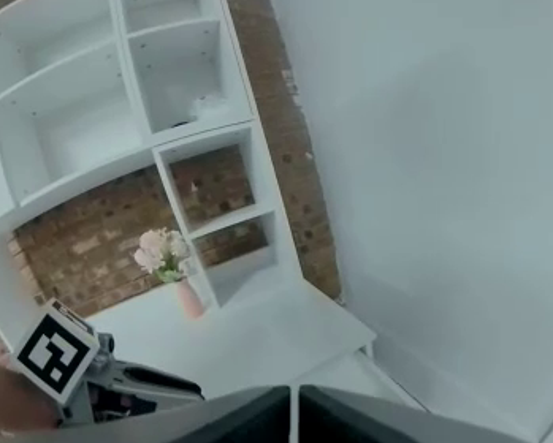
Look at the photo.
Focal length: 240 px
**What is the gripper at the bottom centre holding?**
It doesn't appear to be holding anything.

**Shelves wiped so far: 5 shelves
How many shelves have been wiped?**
5 shelves have been wiped so far.

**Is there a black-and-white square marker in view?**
Yes, at the lower left

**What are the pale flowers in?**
A pink vase

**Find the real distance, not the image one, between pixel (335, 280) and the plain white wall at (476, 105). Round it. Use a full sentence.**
The distance of pixel (335, 280) from the plain white wall at (476, 105) is about 98 cm.

